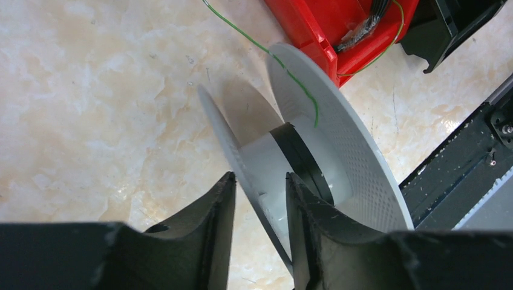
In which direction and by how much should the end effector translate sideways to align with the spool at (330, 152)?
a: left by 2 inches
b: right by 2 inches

b

